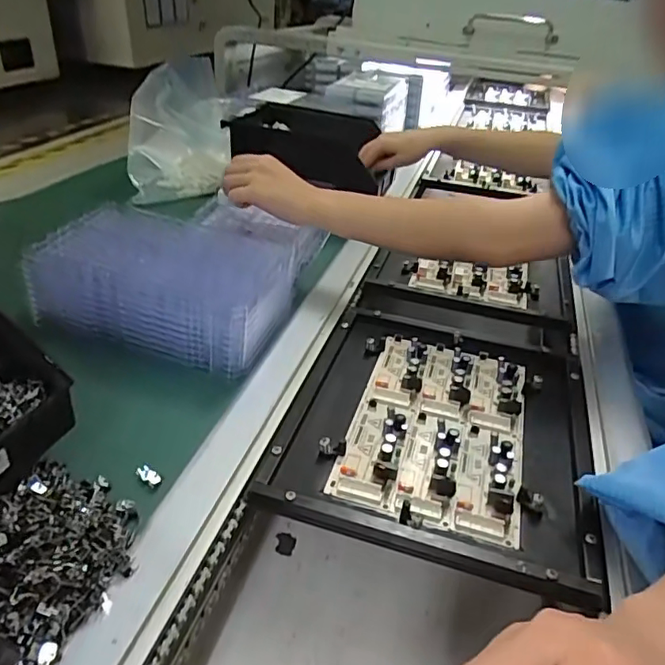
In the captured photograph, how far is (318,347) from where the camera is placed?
1.708 ft

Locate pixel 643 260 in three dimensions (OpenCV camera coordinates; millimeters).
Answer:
(267, -62, 470)

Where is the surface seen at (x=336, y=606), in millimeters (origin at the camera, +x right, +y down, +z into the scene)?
(3, 217, 433)

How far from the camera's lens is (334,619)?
0.42 m

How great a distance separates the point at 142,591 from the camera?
1.027ft

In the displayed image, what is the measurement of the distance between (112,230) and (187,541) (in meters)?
0.31

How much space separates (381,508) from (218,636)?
16.0 cm

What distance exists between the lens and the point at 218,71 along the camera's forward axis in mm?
1305

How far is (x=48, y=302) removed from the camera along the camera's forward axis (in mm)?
478

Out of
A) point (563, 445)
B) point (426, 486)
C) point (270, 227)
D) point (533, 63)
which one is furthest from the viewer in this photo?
point (533, 63)

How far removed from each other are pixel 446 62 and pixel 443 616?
0.99 meters

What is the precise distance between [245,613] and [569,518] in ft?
0.83

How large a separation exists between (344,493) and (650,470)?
19.6 cm

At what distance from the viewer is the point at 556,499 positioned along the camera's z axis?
392mm

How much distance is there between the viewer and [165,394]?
449 millimetres

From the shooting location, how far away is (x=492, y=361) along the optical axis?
51.6cm

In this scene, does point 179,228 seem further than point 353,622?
Yes

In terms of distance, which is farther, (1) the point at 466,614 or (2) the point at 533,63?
(2) the point at 533,63

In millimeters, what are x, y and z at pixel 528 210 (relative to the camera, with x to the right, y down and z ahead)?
(175, -109, 487)

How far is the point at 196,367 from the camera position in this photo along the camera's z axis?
476mm

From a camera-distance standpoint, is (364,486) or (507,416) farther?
(507,416)

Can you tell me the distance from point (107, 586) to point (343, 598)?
201 millimetres

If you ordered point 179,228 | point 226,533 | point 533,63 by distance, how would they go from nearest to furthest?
point 226,533, point 179,228, point 533,63
